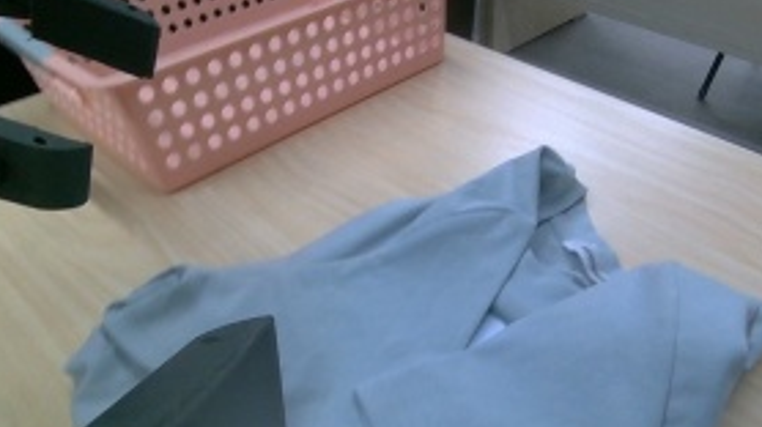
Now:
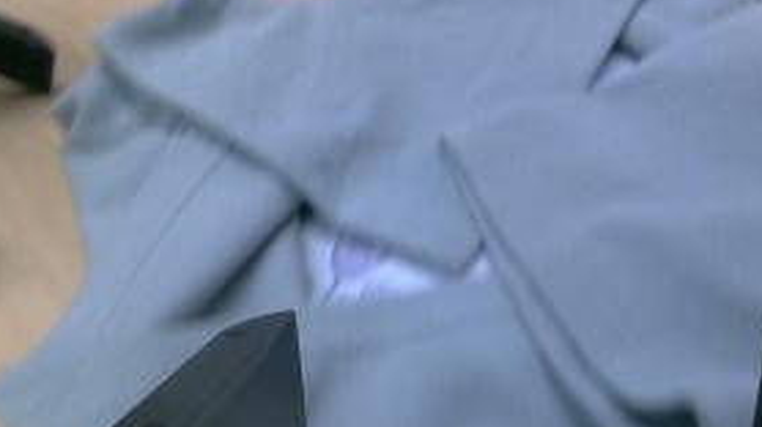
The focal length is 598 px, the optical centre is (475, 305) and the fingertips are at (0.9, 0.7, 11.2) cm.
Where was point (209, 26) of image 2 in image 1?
[190, 305]
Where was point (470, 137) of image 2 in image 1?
[375, 390]
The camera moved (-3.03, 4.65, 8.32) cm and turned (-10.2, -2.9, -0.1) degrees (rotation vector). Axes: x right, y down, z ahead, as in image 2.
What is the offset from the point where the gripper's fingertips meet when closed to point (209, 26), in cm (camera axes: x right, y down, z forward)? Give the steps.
Same point in image 1: (190, 305)
Lens distortion: small
Corrected for the turn = (190, 305) rotated by (10.2, 2.9, 0.1) degrees = (222, 198)
Disparity in y = 198 - 26 = 172 px
Pixels from centre = 198 - 305 = -107 px
Depth = (focal length · move down - pixels from centre · move ahead) / disparity = (598 · 4.65 - (-107) · 8.32) / 172 = (2780.7 - (-890.24)) / 172 = 3670.94 / 172 = 21.3 cm
Right of the camera ≈ -9.6 cm
Down from the camera ≈ -10.1 cm
Offset = (right, down, depth) - fingertips = (-9.6, -10.1, 21.3) - (0.9, 0.7, 11.2) = (-10.5, -10.8, 10.1) cm
Is that point where the fingertips would close? no
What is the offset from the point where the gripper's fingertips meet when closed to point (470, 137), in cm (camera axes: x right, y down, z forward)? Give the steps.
Same point in image 1: (375, 390)
Lens distortion: small
Corrected for the turn = (375, 390) rotated by (10.2, 2.9, 0.1) degrees = (407, 283)
Disparity in y = 283 - 137 = 146 px
Pixels from centre = 283 - 305 = -22 px
Depth = (focal length · move down - pixels from centre · move ahead) / disparity = (598 · 4.65 - (-22) · 8.32) / 146 = (2780.7 - (-183.04)) / 146 = 2963.74 / 146 = 20.3 cm
Right of the camera = (x - centre x) · depth / focal length = (470 - 475) · 20.3 / 598 = -0.2 cm
Down from the camera = (y - centre y) · depth / focal length = (137 - 305) · 20.3 / 598 = -5.7 cm
Offset = (right, down, depth) - fingertips = (-0.2, -5.7, 20.3) - (0.9, 0.7, 11.2) = (-1.1, -6.4, 9.1) cm
Is that point where the fingertips would close? no
